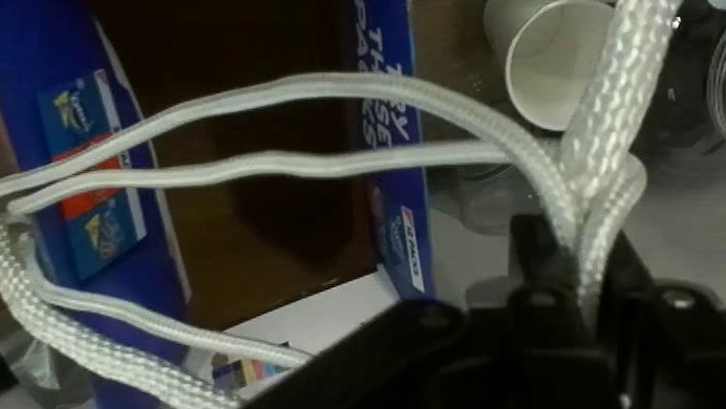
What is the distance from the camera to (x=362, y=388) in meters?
0.105

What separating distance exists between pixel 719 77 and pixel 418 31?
214 millimetres

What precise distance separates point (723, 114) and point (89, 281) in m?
0.381

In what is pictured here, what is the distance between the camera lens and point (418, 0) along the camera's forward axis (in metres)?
0.553

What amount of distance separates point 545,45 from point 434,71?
0.086 metres

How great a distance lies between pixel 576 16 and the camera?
20.04 inches

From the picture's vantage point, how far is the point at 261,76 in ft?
1.795

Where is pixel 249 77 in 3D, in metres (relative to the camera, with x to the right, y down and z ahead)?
(-0.079, -0.090, 0.545)

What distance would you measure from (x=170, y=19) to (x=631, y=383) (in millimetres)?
446

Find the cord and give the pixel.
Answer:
(319, 87)

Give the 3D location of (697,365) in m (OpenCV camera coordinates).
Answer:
(0.046, 0.022, 0.103)

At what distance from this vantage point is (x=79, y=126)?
352 mm

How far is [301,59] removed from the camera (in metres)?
0.547

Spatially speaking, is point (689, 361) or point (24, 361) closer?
point (689, 361)

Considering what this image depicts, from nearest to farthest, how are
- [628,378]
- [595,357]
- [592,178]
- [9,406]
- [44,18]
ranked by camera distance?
[595,357] → [628,378] → [592,178] → [44,18] → [9,406]

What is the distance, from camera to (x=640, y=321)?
0.130 metres

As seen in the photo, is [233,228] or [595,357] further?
[233,228]

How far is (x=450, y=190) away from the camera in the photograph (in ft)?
1.963
